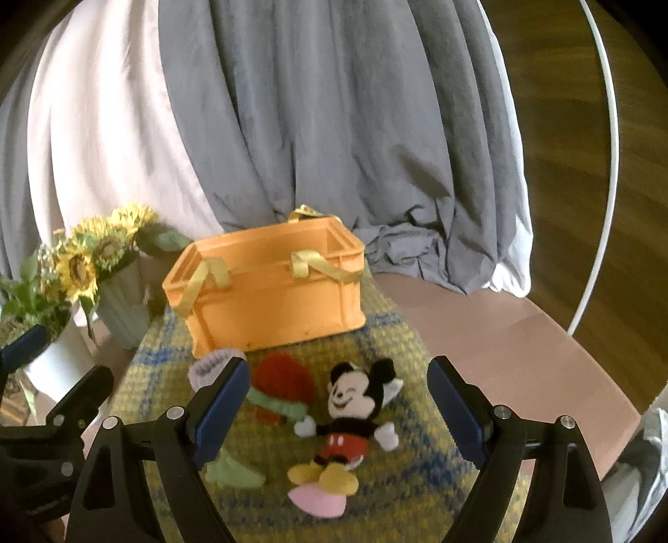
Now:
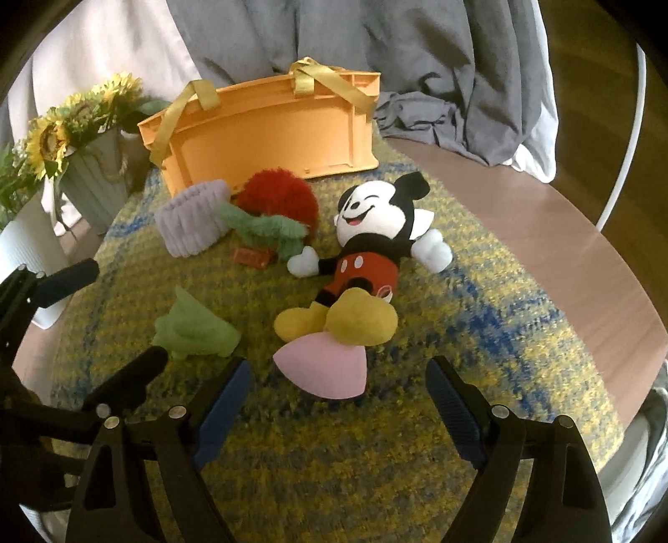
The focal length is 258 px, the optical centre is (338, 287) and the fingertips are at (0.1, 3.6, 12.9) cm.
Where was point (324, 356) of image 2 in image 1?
[319, 498]
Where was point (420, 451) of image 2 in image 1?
out of view
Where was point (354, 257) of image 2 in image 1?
[338, 436]
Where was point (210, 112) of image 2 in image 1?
[224, 289]
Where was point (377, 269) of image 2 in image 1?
[352, 445]
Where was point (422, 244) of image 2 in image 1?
[380, 434]
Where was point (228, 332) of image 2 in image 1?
[257, 477]
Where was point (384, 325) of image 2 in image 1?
[351, 488]
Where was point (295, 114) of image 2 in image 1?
[294, 290]
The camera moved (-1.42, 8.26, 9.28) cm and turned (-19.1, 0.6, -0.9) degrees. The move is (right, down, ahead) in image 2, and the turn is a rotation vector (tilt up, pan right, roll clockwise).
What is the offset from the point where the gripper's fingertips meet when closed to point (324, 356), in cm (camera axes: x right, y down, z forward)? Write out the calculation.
Same point in image 1: (319, 498)
Lens distortion: too large to triangulate
Depth ≈ 12.3 cm
Right of the camera = (x − centre x) × depth ÷ focal length = (324 − 338) × 12.3 ÷ 258 = -0.7 cm
Down from the camera = (y − centre y) × depth ÷ focal length = (356 − 287) × 12.3 ÷ 258 = 3.3 cm
Offset = (right, down, depth) − fingertips = (-0.7, 3.3, 12.3) − (0.1, 3.6, 12.9) = (-0.8, -0.3, -0.6) cm
Between the fingers? yes
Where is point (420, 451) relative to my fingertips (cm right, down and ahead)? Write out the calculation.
Same point in image 1: out of view, so can't triangulate
Depth ≈ 11.5 cm
Right of the camera ≈ 4.5 cm
Down from the camera ≈ 9.0 cm
Offset = (right, down, depth) − fingertips = (4.5, 9.0, 11.5) − (0.1, 3.6, 12.9) = (4.4, 5.4, -1.4) cm
Between the fingers? no
